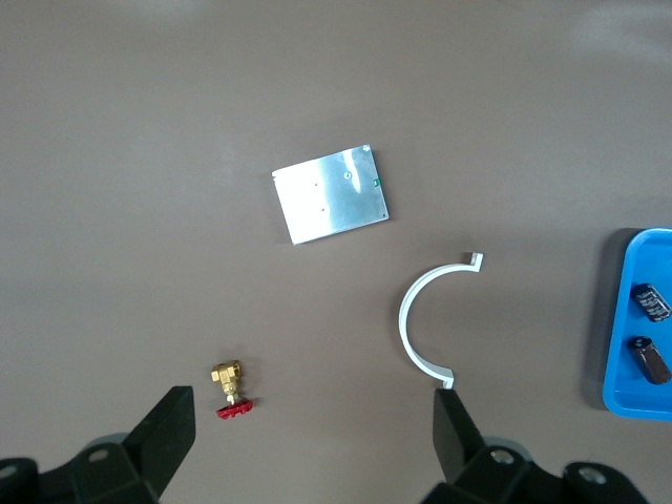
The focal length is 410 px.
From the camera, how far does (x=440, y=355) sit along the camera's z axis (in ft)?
1.923

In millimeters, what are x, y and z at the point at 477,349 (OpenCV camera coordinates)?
(198, 133, 583)

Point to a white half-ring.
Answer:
(404, 321)

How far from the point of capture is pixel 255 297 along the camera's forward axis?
1.921 ft

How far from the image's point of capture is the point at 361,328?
585 mm

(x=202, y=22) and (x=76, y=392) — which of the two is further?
(x=76, y=392)

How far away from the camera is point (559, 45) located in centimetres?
53.2

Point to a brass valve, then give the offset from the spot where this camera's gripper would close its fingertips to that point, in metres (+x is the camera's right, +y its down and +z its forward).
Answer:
[229, 384], offset (-0.147, 0.121, 0.417)

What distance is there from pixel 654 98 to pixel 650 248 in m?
0.200

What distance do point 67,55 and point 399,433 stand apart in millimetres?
711

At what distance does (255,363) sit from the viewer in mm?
598

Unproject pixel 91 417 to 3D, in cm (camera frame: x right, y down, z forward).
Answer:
(-37.7, 24.5, 61.5)

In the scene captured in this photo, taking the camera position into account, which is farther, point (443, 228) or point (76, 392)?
point (76, 392)

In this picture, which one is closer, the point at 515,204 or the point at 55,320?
the point at 515,204

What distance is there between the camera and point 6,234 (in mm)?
586

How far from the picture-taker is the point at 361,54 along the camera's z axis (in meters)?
0.541

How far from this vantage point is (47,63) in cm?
55.5

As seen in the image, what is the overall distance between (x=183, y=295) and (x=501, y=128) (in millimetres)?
502

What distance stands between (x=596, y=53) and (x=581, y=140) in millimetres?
113

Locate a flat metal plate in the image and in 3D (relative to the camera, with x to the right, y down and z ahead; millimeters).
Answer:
(331,194), at (-10, -80, 526)
